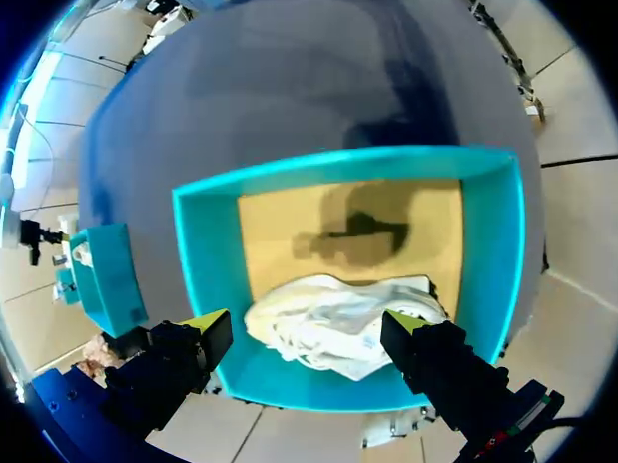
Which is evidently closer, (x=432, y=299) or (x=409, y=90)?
(x=432, y=299)

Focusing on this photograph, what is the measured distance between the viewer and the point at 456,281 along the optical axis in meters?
0.272

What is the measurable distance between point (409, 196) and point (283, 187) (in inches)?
7.18

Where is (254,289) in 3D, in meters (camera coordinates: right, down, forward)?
(-0.095, 0.101, 0.347)

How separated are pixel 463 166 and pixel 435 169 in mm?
35

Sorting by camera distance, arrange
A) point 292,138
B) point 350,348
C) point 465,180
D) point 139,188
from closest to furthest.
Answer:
point 350,348, point 465,180, point 292,138, point 139,188

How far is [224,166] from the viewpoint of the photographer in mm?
340

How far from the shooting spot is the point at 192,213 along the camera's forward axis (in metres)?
0.227

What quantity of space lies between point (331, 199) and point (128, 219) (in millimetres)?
549

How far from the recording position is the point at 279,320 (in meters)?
0.264

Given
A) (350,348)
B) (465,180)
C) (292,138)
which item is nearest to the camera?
(350,348)

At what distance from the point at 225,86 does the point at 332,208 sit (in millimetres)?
325

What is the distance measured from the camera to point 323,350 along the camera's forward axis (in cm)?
23.2

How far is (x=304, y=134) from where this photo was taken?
30.4cm

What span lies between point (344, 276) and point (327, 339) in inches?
4.30

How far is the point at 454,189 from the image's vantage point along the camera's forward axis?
26.0cm

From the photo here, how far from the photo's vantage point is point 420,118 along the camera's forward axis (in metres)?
0.260

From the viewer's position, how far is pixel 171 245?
1.282 feet

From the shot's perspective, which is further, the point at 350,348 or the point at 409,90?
the point at 409,90

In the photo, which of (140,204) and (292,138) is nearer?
(292,138)

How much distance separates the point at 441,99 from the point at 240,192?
1.174ft

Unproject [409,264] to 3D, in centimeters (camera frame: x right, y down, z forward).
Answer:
(15.0, 5.0, 28.7)

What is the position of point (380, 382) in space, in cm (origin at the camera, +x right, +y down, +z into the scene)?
(10.2, 21.3, 22.9)
